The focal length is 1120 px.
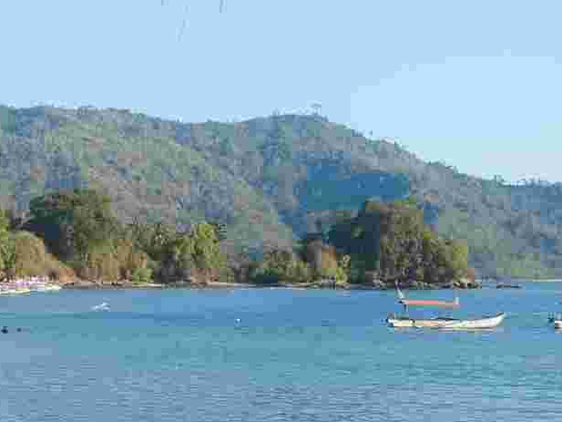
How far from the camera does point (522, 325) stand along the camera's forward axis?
75.9m

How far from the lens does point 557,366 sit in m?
41.2

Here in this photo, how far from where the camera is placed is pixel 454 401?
2832 centimetres

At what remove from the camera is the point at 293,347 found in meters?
49.6

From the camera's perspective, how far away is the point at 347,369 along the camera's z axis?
37.9 metres

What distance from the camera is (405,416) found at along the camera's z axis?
80.2 ft

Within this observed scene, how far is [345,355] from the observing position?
1773 inches

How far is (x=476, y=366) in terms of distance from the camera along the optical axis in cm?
4037

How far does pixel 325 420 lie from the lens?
23.1 metres
